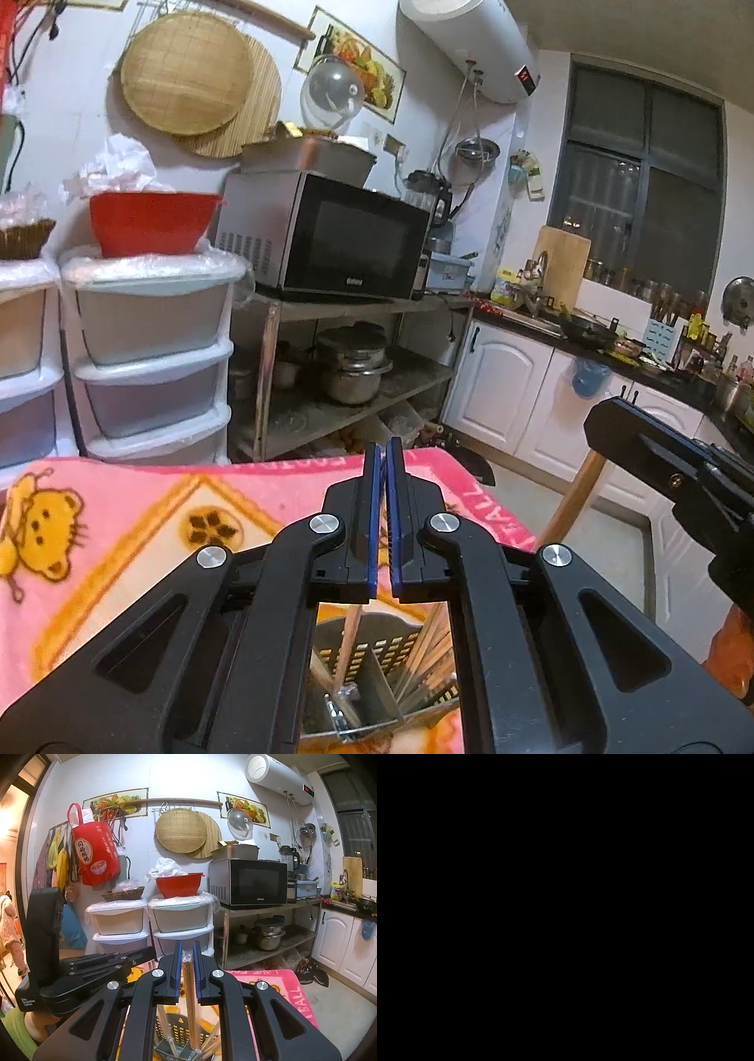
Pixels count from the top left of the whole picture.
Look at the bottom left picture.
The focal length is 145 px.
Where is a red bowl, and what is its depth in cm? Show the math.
Pixel: (179, 884)
Edge pixels: (158, 889), (200, 883)
Size in the image = sqrt((200 - 158)^2 + (889 - 883)^2) = 42 px
Actual size: about 23.5 cm
Depth = focal length * actual size / size in the image = 145 * 23.5 / 42 = 81.1 cm
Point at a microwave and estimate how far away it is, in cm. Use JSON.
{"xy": [249, 881], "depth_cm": 74.8}
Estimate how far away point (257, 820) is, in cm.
109.2
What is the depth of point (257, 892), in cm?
75.9
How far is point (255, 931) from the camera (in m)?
1.012
